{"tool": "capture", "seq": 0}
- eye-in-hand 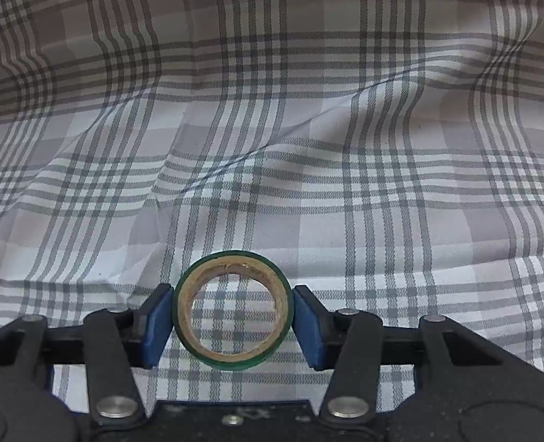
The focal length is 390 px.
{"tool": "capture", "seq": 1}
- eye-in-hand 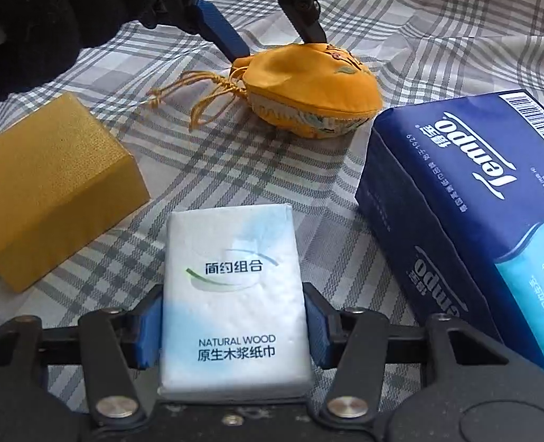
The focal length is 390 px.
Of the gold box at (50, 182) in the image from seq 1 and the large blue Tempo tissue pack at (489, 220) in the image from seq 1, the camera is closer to the large blue Tempo tissue pack.
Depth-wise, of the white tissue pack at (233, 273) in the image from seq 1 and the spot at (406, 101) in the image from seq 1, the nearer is the white tissue pack at (233, 273) in the image from seq 1.
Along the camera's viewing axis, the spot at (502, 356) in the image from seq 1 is 7 cm out.
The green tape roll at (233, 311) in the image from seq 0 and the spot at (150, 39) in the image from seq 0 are 20 cm apart.
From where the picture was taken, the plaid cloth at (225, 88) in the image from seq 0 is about 27 cm away.
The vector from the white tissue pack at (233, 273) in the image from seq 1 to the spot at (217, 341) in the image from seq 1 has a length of 2 cm.
